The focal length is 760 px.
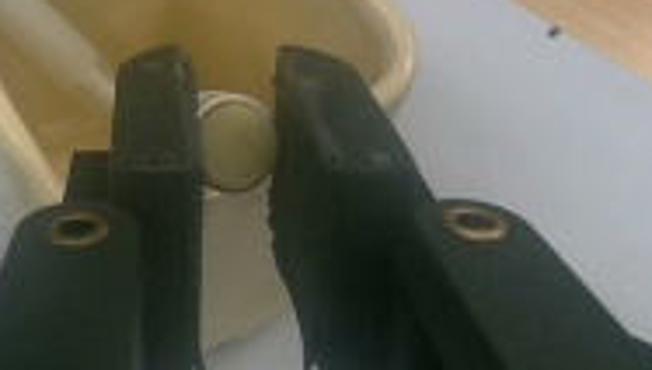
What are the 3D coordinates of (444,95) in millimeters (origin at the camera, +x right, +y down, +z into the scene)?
(42, -33, 288)

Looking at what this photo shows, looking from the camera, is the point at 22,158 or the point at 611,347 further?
the point at 22,158

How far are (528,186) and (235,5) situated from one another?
0.428 feet

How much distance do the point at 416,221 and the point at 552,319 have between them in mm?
16

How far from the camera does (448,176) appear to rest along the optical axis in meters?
0.271

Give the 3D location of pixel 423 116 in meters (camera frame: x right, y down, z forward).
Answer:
(0.033, -0.025, 0.281)

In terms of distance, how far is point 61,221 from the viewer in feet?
0.237

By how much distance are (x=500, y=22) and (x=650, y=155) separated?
0.234ft

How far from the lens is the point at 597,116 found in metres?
0.296

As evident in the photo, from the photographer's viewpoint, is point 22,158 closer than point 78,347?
No

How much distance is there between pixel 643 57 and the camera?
1.125 ft

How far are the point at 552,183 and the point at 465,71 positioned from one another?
51mm

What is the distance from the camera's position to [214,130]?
9.7 cm

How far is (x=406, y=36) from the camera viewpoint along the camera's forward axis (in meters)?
0.152

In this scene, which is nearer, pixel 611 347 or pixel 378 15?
pixel 611 347

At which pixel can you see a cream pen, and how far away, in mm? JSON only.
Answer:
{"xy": [40, 19], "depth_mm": 147}

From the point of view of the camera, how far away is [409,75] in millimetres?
147

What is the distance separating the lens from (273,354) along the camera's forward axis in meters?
0.228
